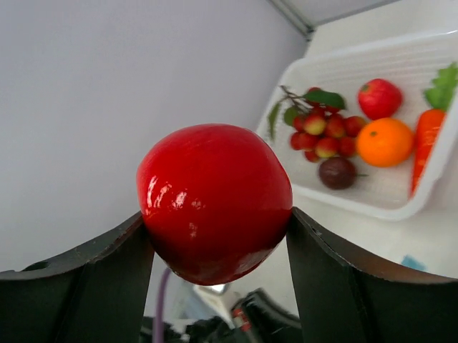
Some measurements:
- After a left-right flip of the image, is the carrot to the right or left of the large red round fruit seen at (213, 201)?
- Left
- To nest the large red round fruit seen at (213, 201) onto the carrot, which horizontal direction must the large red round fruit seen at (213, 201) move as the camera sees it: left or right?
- Right
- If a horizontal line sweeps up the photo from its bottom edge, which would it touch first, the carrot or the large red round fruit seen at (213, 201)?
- The large red round fruit
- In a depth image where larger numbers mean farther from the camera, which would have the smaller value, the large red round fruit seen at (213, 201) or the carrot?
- The large red round fruit
